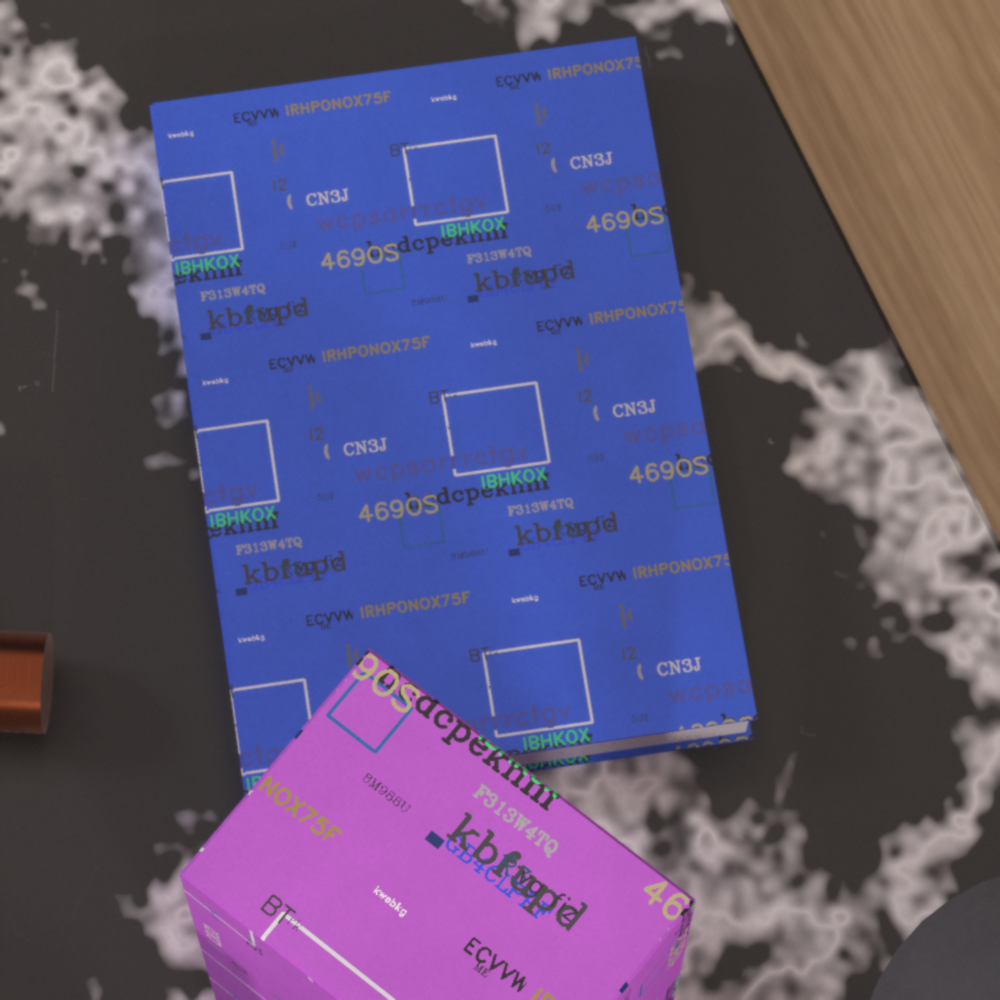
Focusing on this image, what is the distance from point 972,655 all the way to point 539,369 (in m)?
0.138

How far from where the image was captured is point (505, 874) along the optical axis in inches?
35.99

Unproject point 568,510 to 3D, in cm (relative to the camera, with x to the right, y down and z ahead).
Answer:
(1.8, 0.3, 110.7)

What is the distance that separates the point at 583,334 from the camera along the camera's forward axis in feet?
3.683

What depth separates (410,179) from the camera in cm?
113.7

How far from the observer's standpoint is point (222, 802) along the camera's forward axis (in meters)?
1.102

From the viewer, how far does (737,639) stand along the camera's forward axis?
43.14 inches

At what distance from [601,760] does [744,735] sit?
38 millimetres

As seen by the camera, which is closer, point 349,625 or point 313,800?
point 313,800

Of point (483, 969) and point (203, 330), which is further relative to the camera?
point (203, 330)

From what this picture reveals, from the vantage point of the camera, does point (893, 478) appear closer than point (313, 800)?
No

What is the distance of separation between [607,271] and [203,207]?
0.111 meters

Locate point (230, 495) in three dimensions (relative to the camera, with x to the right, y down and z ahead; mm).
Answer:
(-71, -1, 1108)

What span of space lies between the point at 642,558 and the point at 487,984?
0.719ft

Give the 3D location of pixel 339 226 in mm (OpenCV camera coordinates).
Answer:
(-43, -74, 1132)

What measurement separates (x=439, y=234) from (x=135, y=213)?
0.288 feet

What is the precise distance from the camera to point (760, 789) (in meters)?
1.104

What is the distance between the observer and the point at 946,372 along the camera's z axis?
1835 millimetres

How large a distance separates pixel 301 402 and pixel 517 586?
77mm

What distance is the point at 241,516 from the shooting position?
1106 mm

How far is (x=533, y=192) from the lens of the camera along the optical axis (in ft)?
3.726
